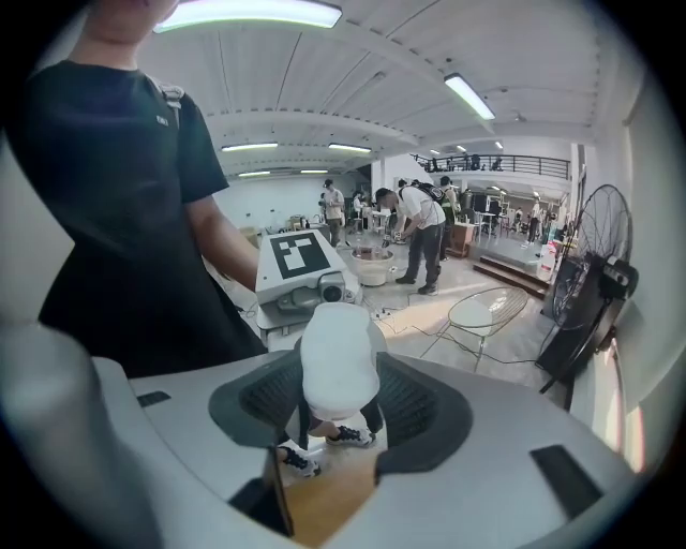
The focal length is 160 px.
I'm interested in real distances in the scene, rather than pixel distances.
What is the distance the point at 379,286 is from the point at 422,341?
110.8 centimetres

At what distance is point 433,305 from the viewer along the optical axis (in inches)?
74.13

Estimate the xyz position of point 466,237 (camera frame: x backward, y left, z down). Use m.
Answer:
(-3.170, -2.932, -0.809)

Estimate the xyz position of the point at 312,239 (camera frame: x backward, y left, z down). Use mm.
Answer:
(-178, 32, -37)

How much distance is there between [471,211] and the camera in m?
3.25

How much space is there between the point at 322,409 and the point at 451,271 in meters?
3.40

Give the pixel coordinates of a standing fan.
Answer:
[595,280]

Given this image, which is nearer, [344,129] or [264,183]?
[344,129]

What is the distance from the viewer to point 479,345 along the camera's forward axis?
1.21 m

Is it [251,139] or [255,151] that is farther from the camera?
[255,151]

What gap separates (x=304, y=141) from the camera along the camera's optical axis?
3681 millimetres

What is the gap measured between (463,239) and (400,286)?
235.4 centimetres

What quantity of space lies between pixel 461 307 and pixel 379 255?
1349 millimetres

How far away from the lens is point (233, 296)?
227.3 cm

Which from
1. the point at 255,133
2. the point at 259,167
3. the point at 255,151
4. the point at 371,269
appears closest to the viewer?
the point at 371,269

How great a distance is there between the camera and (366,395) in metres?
0.08

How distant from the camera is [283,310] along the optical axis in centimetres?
14.8

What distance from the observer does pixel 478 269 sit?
2.69 meters
